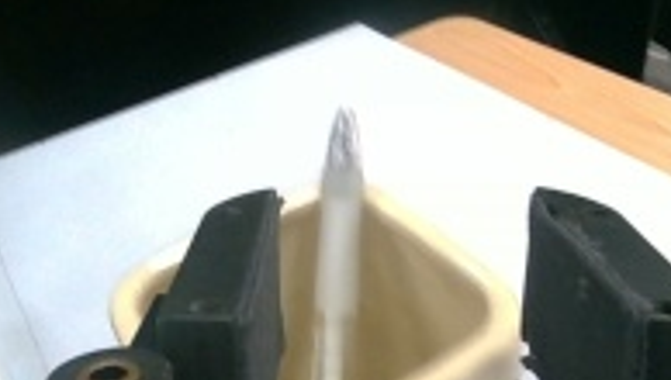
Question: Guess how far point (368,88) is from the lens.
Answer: 49 cm.

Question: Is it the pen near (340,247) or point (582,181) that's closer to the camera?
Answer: The pen near (340,247).

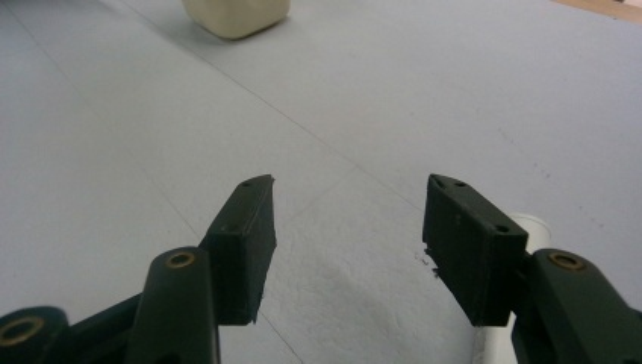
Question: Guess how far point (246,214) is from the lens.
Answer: 8 cm.

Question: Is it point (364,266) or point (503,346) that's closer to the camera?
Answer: Point (503,346).

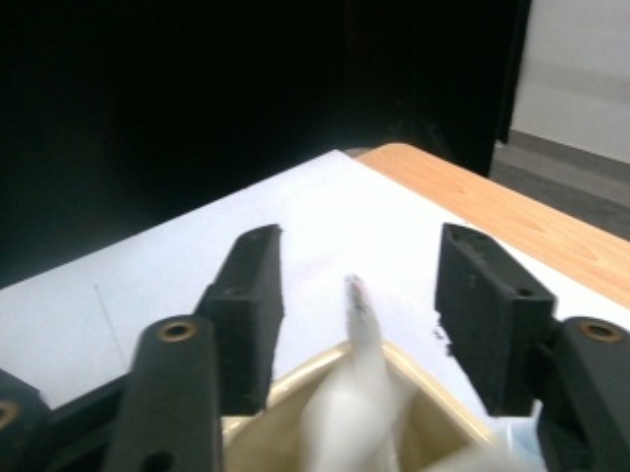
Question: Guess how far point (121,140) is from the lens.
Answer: 99 cm.

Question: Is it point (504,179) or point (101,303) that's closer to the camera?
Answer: Point (101,303).

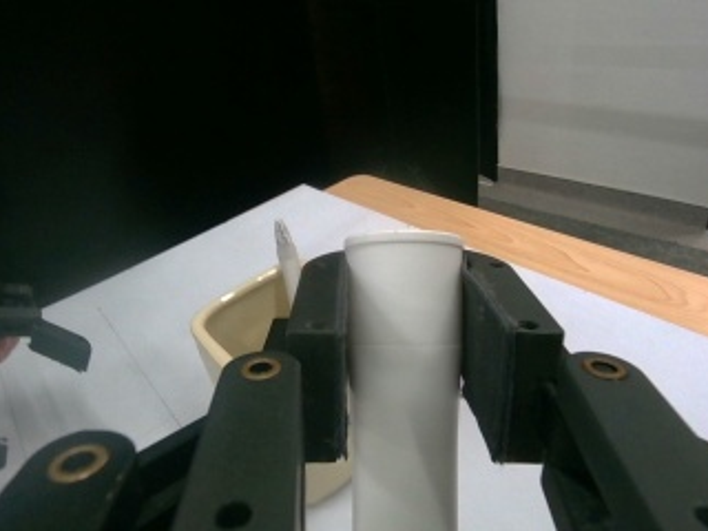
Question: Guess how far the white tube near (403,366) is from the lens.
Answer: 9 cm.

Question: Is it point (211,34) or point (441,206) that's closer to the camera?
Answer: Point (441,206).

